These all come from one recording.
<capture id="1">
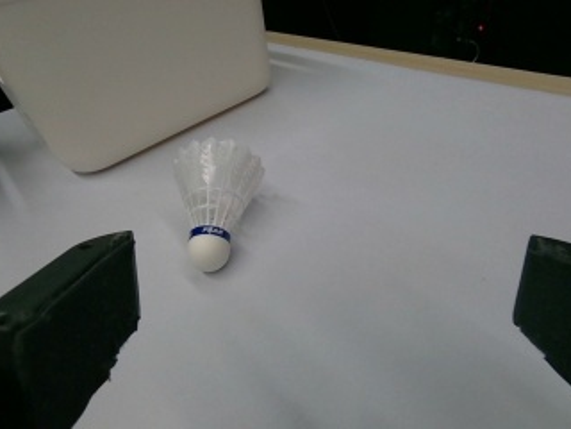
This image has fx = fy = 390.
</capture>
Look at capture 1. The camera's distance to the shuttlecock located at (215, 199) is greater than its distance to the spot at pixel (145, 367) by 4.4cm.
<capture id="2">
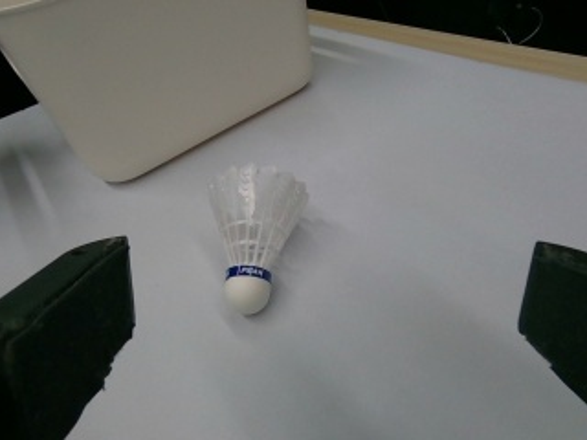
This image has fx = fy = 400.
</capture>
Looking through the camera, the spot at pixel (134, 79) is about 29.4cm away.
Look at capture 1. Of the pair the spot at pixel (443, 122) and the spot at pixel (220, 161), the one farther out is the spot at pixel (443, 122).
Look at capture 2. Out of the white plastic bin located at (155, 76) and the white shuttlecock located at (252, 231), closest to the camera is the white shuttlecock.
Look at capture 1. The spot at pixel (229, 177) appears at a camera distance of 24.7cm.
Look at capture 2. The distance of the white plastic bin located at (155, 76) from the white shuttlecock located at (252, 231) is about 16.3cm.
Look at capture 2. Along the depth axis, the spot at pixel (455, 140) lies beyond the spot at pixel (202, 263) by 4.7cm.
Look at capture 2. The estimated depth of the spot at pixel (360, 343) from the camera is 20.2cm.
